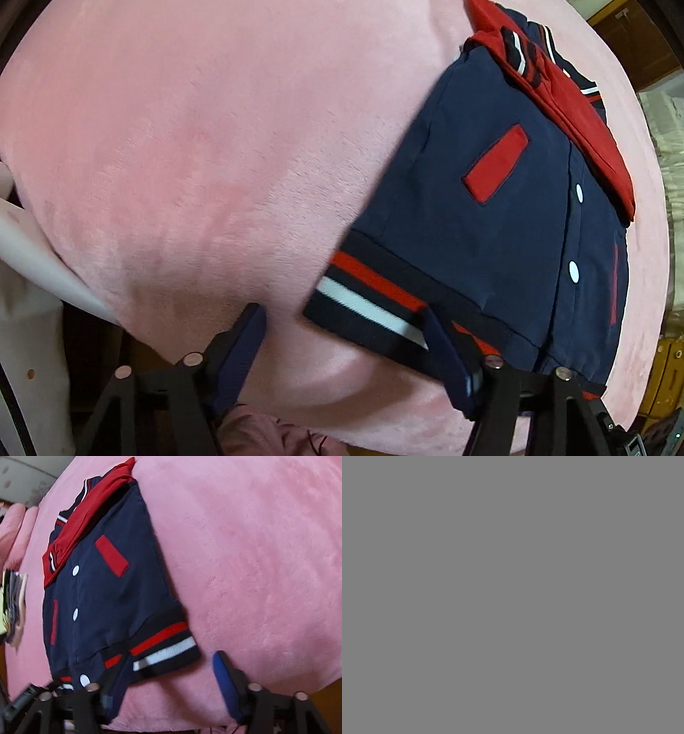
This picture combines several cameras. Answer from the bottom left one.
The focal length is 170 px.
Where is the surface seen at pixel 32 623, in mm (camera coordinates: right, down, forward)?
(-417, 74, 379)

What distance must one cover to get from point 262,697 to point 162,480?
0.221 meters

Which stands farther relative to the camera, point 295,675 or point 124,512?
point 124,512

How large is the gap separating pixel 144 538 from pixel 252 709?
0.506 feet

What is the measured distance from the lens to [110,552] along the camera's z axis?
0.580 ft

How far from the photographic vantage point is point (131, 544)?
6.31 inches

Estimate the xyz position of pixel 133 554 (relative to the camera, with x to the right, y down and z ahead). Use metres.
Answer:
(-0.036, -0.039, 0.155)

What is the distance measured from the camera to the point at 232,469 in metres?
0.124

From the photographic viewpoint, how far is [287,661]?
8.6cm

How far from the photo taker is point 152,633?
5.13 inches

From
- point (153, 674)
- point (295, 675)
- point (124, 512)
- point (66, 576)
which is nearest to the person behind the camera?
point (295, 675)

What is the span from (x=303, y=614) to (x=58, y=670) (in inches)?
12.89

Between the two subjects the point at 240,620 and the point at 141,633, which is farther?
the point at 141,633

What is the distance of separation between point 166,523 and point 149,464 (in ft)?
0.474

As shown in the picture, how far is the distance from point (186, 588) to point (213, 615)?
29mm

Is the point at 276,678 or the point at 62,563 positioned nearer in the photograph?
the point at 276,678

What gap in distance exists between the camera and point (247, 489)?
113 millimetres

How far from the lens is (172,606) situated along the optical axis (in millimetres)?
126

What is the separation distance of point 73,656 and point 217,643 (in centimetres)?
18.5

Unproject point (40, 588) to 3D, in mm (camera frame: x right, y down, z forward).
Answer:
(-368, -26, 373)

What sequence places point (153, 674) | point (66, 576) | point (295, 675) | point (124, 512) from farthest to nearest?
point (66, 576)
point (124, 512)
point (153, 674)
point (295, 675)

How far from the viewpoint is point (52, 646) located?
24.5cm

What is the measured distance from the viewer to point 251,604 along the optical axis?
10.1cm
